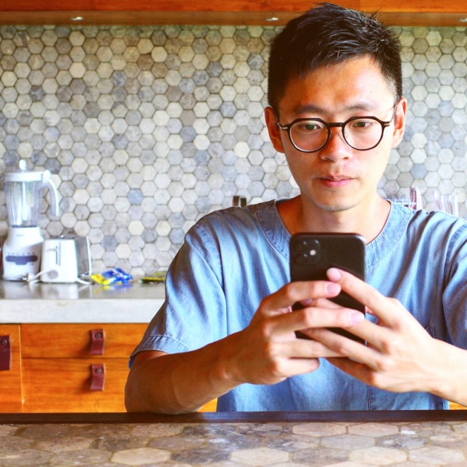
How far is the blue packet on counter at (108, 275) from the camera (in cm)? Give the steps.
Edge pixels: (90, 279), (132, 275)
True size ≈ 14.0 cm
Size in the image = √((132 - 90)² + (279 - 275)²) = 42 px
Focal length ≈ 710 px
Depth = focal length × true size / size in the image = 710 × 14.0 / 42 = 236.7 cm
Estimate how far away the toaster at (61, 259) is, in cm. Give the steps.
Edge pixels: (40, 260), (91, 260)
True size ≈ 16.8 cm
Size in the image = 91 - 40 = 51 px
Depth = focal length × true size / size in the image = 710 × 16.8 / 51 = 233.9 cm
